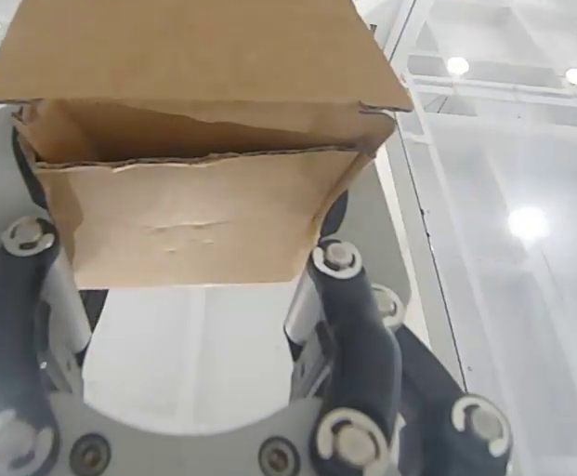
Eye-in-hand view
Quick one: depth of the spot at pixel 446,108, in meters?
9.132 m

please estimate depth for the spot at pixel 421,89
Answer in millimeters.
9078 mm

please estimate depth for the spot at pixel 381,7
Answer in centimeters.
860.0 cm

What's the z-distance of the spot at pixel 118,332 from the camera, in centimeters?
547.9 cm

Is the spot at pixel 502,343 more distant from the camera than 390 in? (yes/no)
no

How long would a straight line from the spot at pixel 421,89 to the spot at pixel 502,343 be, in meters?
4.703 m

